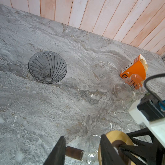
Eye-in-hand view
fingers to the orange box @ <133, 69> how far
Close to 42.7 cm.
